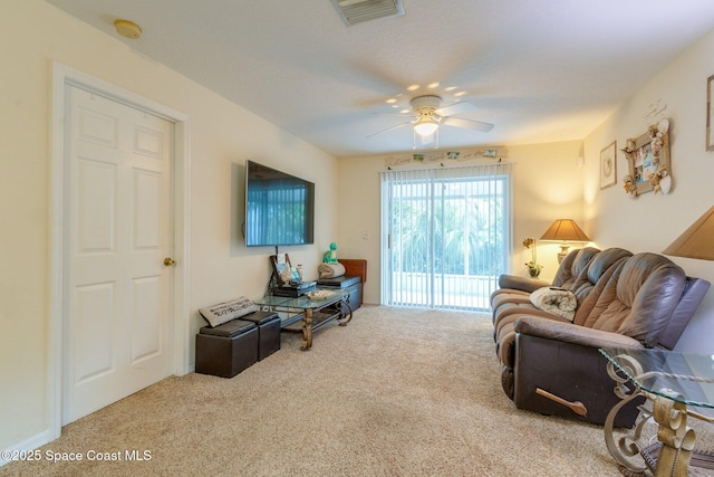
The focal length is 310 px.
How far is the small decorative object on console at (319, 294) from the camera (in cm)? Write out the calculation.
Endpoints: (306, 294), (335, 293)
Real size: about 32.5 cm
Size in pixels = sqrt((335 - 306)^2 + (294 - 293)^2) = 29 px
Depth = focal length * real size / size in pixels = 310 * 32.5 / 29 = 347.4 cm
